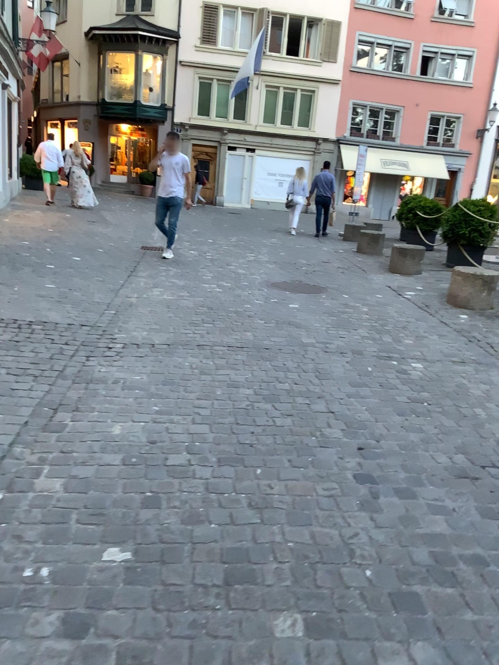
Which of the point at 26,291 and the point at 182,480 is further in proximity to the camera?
the point at 26,291

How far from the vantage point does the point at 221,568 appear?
1.75 metres

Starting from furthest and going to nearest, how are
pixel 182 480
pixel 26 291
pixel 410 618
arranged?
1. pixel 26 291
2. pixel 182 480
3. pixel 410 618

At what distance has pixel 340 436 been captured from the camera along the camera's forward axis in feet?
9.01

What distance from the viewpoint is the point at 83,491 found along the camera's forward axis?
83.6 inches

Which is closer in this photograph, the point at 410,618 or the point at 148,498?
the point at 410,618

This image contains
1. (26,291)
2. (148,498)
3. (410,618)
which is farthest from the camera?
(26,291)

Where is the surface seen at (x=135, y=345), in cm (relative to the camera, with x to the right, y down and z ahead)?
(-81, 15, 392)

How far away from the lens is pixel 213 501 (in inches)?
83.1

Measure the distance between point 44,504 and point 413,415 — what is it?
6.55ft

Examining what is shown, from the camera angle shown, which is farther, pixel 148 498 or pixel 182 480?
pixel 182 480

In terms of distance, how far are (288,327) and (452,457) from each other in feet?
7.20

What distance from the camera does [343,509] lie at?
2123mm

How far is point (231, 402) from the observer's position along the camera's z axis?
10.0ft

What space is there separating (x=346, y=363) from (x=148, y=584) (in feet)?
8.08

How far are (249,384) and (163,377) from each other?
53 centimetres

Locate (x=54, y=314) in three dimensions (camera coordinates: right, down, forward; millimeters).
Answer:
(-1573, -88, 4445)

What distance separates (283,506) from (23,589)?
0.94 meters

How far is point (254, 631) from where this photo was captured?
152cm

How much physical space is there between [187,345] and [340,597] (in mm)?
2533

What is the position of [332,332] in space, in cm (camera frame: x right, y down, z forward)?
(71, 6, 462)

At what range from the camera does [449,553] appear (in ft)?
6.29

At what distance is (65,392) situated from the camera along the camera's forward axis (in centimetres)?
304
